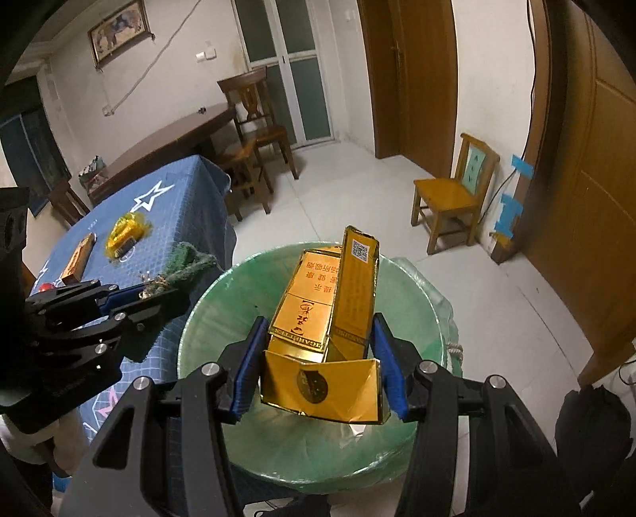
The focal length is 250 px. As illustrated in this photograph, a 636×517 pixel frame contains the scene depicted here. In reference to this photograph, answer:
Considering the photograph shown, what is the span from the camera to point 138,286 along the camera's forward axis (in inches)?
4.86

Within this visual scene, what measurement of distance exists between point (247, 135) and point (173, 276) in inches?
79.69

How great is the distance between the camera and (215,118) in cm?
101.0

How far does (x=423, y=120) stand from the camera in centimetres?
136.2

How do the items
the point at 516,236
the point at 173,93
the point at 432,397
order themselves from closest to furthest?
the point at 432,397, the point at 516,236, the point at 173,93

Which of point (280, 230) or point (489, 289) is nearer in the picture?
point (489, 289)

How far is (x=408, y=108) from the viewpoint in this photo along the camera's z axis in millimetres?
1443

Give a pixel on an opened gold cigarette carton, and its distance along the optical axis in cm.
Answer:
[326,314], 10.8 cm

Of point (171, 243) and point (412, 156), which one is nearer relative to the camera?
point (171, 243)

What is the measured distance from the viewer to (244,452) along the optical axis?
142 millimetres

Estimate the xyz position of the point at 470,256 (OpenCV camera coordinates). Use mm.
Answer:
(731, -32, 1032)

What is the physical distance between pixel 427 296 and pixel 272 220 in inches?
54.39

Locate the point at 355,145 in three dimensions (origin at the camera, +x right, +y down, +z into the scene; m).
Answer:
(0.335, -1.134, 2.145)

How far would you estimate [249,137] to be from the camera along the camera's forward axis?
1684 millimetres

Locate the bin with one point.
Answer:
[206,317]

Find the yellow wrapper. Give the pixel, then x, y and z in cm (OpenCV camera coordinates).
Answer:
[125, 234], at (-33.1, -4.8, 31.4)

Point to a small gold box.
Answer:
[79, 258]

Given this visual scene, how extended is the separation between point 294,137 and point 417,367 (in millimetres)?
2480

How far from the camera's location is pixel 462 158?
0.937 m

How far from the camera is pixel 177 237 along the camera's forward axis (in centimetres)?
32.3

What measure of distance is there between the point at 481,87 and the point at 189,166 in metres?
1.115
